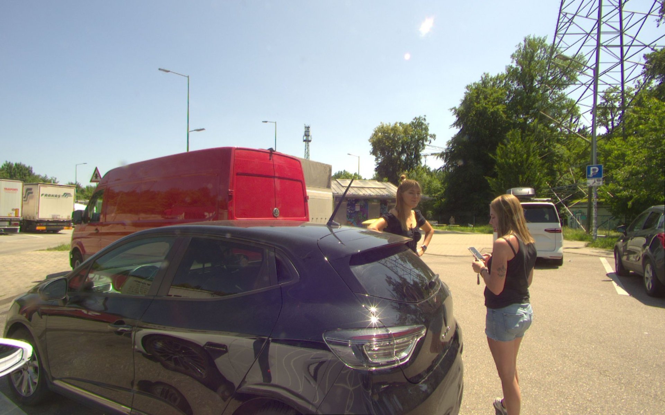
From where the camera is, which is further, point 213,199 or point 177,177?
point 177,177

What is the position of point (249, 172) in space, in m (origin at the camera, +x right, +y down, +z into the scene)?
(-1.26, -0.61, 5.14)

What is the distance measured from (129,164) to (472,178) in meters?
48.3

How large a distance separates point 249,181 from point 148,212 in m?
2.34

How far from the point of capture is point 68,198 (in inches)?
1132

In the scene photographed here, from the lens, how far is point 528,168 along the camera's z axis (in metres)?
31.7

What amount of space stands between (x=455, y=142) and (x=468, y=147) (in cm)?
463

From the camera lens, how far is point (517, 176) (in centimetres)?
3109

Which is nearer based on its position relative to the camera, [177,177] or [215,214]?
[215,214]

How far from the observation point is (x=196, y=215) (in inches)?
207

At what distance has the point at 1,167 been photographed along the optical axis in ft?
217

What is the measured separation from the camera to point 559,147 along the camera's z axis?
48.9m

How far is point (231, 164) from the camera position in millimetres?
4968

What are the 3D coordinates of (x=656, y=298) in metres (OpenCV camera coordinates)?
(5.80, 1.47, 6.10)

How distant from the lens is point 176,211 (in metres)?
5.59

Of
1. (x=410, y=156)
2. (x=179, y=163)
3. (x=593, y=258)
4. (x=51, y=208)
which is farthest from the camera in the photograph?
(x=410, y=156)

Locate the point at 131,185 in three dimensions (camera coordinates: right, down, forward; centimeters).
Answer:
(-394, -54, 665)

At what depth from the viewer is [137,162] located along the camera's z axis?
682 cm

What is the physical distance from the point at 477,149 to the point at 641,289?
4559cm

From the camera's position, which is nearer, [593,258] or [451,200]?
[593,258]

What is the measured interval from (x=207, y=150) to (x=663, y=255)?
782cm

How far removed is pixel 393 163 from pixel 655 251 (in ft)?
198

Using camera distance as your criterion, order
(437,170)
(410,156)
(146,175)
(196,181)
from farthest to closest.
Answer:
(410,156) > (437,170) > (146,175) > (196,181)
